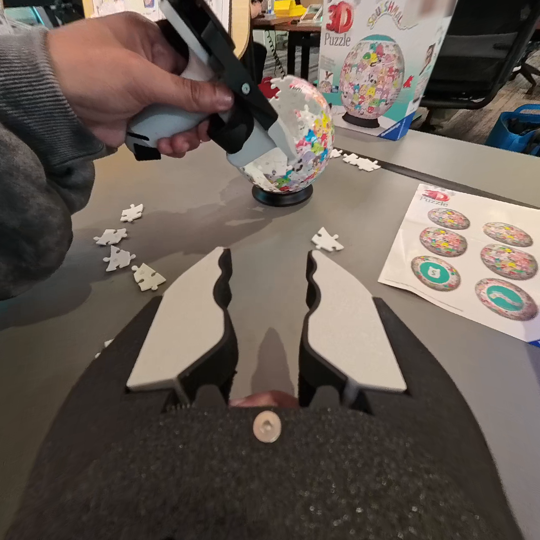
In this image, the depth of point <310, 39> is roughly 206.6 centimetres.
Point <14, 44> and point <484, 442> are 26.8 centimetres apart.
The z-distance from the camera to point <484, 442> is 5.1 centimetres.
In this image, the depth of point <266, 373> is roughly 17.8 centimetres.
Relative to point <254, 140>, point <280, 72> is further back by 280.1 centimetres.
Point <423, 233> is more remote from the camera than point <14, 44> by 13.6 centimetres.
